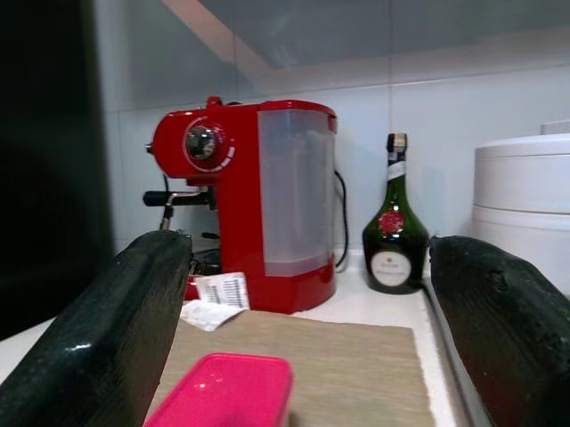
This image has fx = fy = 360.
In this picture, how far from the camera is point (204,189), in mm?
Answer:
Roughly 562mm
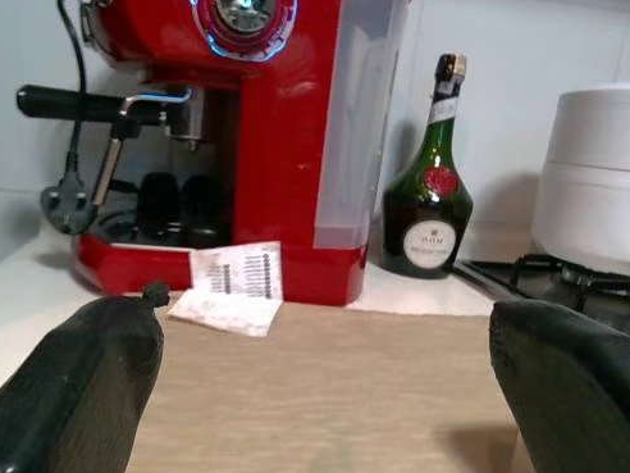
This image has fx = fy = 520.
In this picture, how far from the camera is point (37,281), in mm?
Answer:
Roughly 433mm
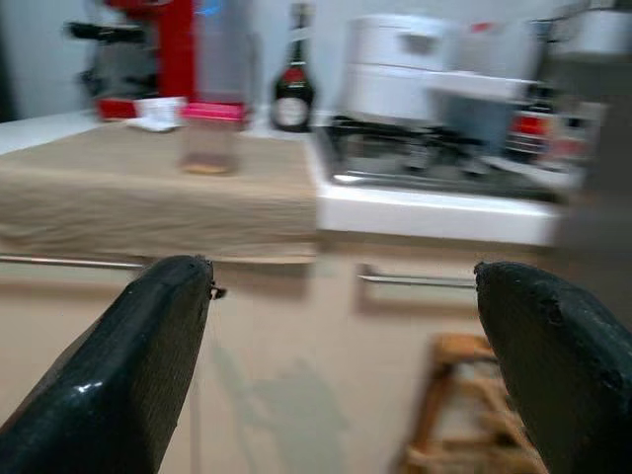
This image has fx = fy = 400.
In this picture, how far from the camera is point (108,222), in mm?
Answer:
Roughly 393mm
